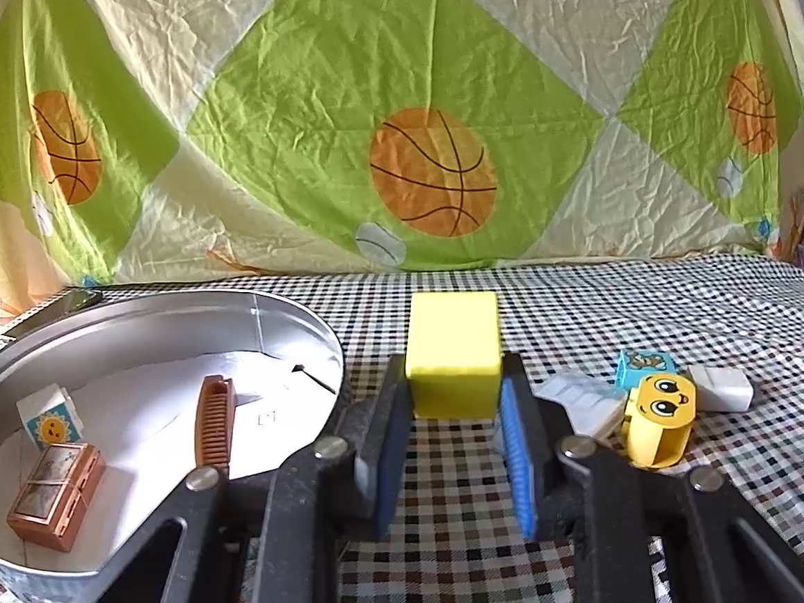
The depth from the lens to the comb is 21 cm.
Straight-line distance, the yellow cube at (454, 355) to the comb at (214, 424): 19 cm.
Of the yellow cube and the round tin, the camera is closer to the yellow cube.
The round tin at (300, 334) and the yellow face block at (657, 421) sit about 23 cm from each other.
